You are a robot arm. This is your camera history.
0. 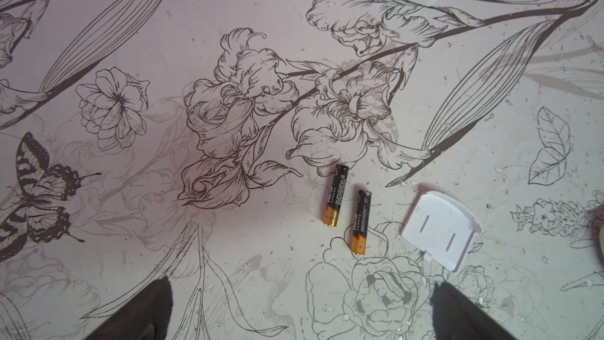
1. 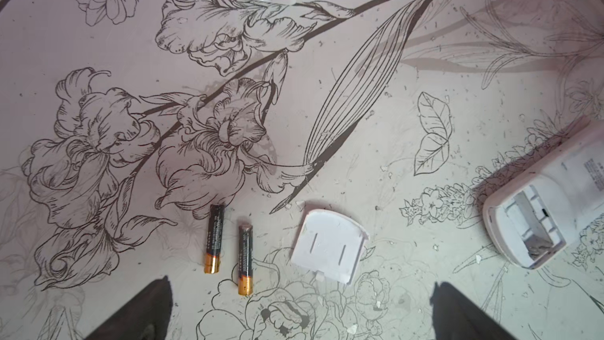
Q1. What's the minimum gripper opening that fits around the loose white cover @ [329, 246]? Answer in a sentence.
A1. I'd estimate 51 mm.

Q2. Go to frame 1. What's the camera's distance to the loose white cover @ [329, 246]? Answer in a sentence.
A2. The camera is 199 mm from the loose white cover @ [329, 246].

